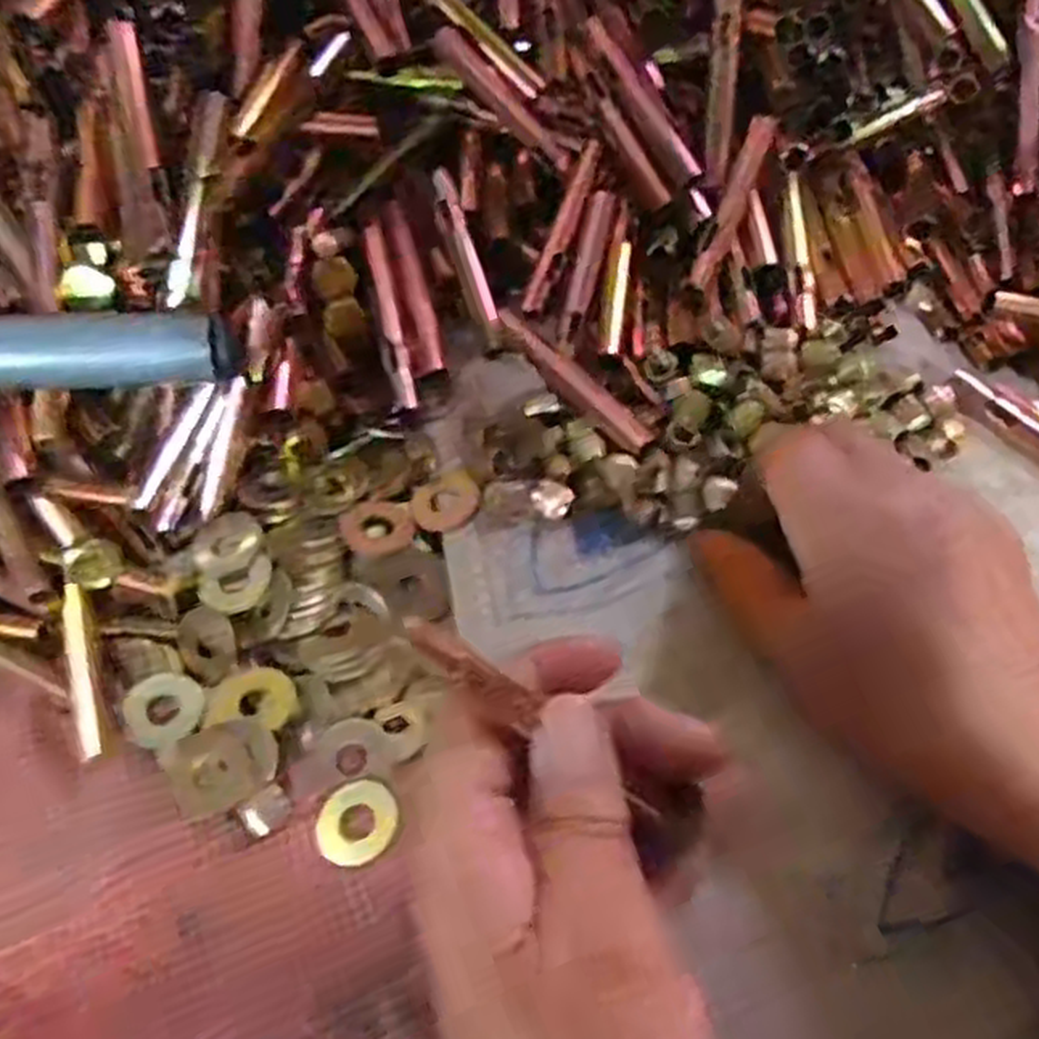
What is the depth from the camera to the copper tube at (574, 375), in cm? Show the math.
Edge pixels: (498, 317), (646, 447)
Real size across the line of sight: about 7.2 cm
Apparent size = sqrt((646 - 498)^2 + (447 - 317)^2) = 197 px
Focal length: about 930 px
Depth = focal length * real size / apparent size = 930 * 7.2 / 197 = 34.0 cm
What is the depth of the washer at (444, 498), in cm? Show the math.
Edge pixels: (414, 519), (479, 487)
Real size across the line of sight: about 2.6 cm
Apparent size = sqrt((479 - 414)^2 + (519 - 487)^2) = 72 px
Depth = focal length * real size / apparent size = 930 * 2.6 / 72 = 33.6 cm
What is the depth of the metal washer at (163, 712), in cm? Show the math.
Edge pixels: (121, 710), (204, 710)
Real size across the line of sight: about 2.7 cm
Apparent size = 204 - 121 = 83 px
Depth = focal length * real size / apparent size = 930 * 2.7 / 83 = 30.3 cm
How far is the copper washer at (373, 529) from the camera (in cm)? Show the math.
Edge pixels: (339, 529), (417, 529)
Real size across the line of sight: about 2.7 cm
Apparent size = 417 - 339 = 78 px
Depth = focal length * real size / apparent size = 930 * 2.7 / 78 = 32.2 cm
